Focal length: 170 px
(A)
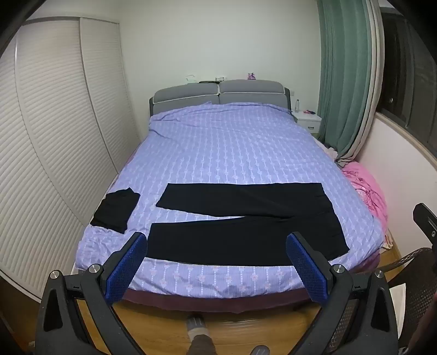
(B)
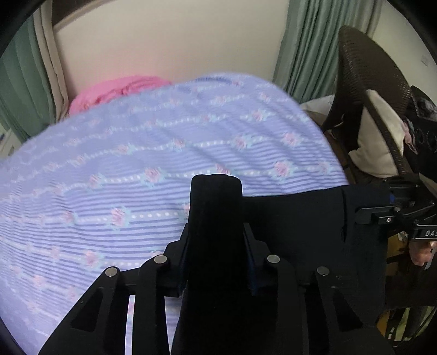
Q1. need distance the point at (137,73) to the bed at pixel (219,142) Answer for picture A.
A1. 1.91 m

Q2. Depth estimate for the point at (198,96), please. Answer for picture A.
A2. 1.92 m

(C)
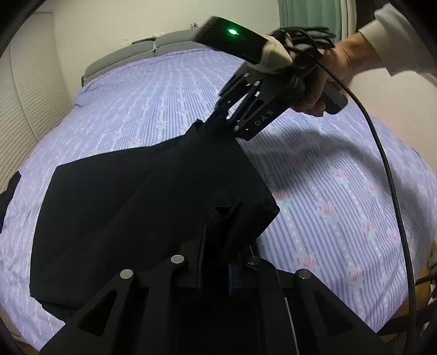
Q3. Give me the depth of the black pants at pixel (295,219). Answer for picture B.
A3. 0.18 m

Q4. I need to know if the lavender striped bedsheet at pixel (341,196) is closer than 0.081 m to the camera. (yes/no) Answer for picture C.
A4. no

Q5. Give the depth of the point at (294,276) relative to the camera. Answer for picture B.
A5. 0.06 m

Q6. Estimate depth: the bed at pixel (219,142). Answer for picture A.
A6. 1.28 m

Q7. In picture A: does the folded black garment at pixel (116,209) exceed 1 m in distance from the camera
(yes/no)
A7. no

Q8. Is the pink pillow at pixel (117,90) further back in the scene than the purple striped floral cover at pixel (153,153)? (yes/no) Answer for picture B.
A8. yes

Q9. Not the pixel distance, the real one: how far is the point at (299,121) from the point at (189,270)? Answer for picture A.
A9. 2.26 m

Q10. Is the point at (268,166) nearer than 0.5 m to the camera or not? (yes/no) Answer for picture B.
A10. yes

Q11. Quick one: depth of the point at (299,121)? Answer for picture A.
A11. 2.01 m

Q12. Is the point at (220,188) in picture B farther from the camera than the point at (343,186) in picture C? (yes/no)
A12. no

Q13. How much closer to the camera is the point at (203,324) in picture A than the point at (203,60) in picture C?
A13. 0.29 m

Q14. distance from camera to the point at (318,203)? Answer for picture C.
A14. 0.16 m

